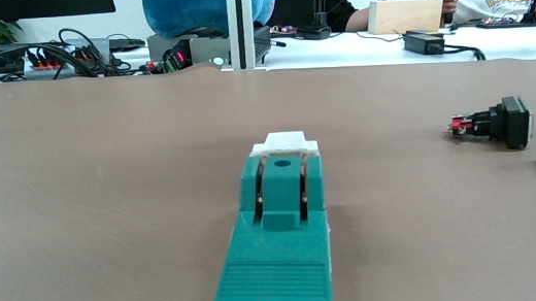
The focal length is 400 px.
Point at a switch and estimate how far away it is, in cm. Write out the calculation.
Position in the image: (276, 271)
Endpoints: (227, 251), (330, 249)
Span in the image = sqrt((330 - 227)^2 + (251 - 249)^2) = 103 px
Real span ≈ 4.3 cm
Distance from the camera = focal length * real span / span in the image = 400 * 4.3 / 103 = 16.7 cm
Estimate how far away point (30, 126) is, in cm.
46.0
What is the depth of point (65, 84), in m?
0.686
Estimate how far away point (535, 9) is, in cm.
129.0
